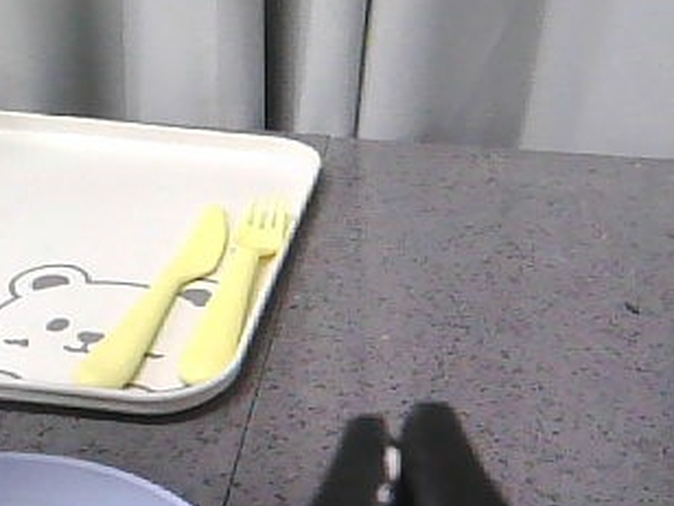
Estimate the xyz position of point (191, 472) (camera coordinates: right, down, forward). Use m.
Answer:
(-0.055, 0.082, 0.416)

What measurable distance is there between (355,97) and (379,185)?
89 millimetres

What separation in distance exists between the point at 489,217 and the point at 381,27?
0.150 m

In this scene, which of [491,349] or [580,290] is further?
[580,290]

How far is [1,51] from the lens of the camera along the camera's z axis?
70.4cm

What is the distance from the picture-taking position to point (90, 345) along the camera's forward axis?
1.570 feet

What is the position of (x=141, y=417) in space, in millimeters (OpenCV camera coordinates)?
(-78, 66, 443)

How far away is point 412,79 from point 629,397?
0.297 m

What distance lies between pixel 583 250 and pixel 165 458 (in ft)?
0.876

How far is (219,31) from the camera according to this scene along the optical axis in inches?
26.74

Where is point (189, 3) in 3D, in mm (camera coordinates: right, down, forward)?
(-93, -157, 677)

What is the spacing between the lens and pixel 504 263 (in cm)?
56.3

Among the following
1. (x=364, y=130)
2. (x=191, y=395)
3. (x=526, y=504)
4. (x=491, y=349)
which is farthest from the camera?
(x=364, y=130)

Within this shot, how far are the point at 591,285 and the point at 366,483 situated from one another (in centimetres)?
47.1

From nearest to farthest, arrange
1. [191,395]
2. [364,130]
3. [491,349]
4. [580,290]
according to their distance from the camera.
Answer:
1. [191,395]
2. [491,349]
3. [580,290]
4. [364,130]

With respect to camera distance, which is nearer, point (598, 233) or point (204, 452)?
point (204, 452)

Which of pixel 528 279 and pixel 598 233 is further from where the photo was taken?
pixel 598 233

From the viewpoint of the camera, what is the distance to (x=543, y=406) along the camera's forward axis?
457mm

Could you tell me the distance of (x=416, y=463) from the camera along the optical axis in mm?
99

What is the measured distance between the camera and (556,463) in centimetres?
42.6

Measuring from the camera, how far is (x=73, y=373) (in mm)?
459

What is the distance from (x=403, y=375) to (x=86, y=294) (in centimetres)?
15.6

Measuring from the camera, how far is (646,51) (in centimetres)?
67.9
